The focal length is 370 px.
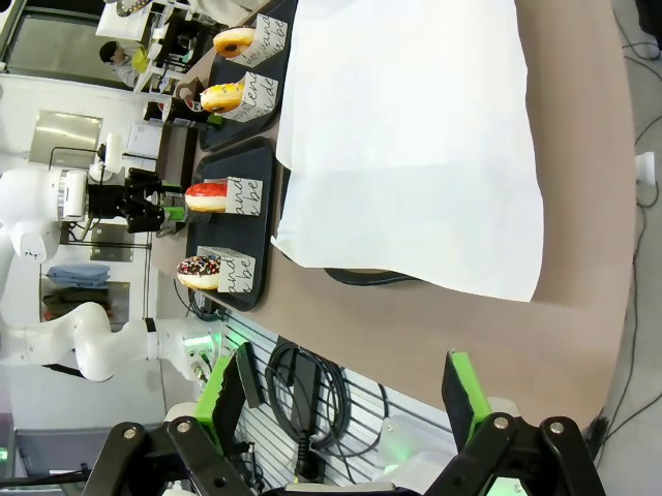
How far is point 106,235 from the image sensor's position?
140.13 inches

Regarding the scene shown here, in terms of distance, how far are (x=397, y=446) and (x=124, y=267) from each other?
402.6cm

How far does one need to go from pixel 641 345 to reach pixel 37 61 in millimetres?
5049

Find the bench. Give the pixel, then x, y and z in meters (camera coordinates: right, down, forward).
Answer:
(579, 238), at (0.172, -0.012, 0.220)

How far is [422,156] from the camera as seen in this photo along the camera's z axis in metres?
0.31

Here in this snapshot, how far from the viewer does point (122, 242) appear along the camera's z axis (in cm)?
367.8

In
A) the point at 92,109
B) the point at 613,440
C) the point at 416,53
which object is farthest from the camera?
the point at 92,109

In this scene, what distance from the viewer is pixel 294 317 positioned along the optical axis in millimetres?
467

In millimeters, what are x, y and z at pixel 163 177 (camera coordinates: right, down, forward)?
(-489, -228, 1002)

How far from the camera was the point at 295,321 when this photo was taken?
0.47 m

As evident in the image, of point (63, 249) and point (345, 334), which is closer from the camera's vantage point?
point (345, 334)

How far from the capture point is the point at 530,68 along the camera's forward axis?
24.4 cm

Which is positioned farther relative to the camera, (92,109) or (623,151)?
(92,109)

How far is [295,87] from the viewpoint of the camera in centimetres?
41.3

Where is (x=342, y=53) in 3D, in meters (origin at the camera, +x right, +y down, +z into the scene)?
(0.012, -0.219, 0.365)

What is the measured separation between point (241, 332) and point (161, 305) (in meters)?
3.43

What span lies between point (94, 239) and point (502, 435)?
14.082ft

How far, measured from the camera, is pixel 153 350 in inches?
37.00
